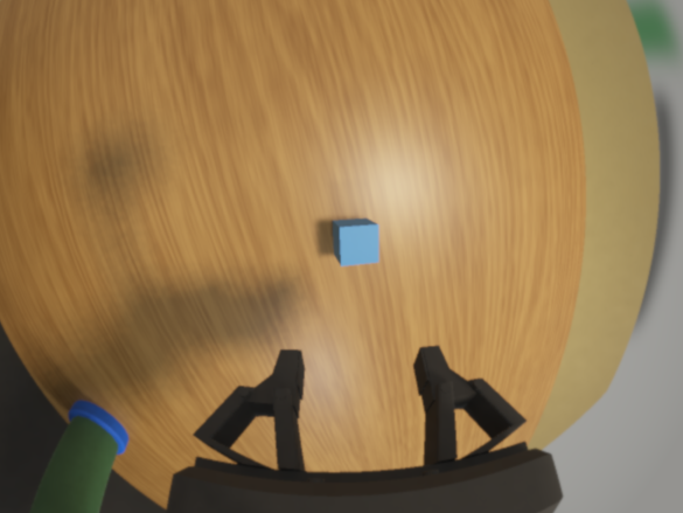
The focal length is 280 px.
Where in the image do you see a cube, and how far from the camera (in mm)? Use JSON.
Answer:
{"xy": [355, 241], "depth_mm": 189}

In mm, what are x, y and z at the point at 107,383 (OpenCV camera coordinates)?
(-258, 140, 207)

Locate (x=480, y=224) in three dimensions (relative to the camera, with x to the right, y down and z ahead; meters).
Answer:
(0.131, -0.030, 0.240)

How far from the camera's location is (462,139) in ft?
0.694

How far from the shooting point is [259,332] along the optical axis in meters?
0.225

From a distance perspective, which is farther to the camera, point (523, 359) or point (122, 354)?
point (523, 359)

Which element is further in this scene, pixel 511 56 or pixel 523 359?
pixel 523 359

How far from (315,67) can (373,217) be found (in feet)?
0.413

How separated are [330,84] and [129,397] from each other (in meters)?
0.366

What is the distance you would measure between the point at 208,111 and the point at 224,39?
6.0 centimetres

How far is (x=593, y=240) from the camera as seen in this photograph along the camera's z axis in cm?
160.5

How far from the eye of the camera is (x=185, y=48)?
0.145 m

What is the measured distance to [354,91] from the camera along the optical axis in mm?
183

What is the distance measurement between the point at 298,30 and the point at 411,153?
133mm

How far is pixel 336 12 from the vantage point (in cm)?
15.9

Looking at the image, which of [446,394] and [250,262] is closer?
[446,394]

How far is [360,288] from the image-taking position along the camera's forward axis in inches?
9.12

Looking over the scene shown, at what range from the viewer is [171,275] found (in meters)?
0.194
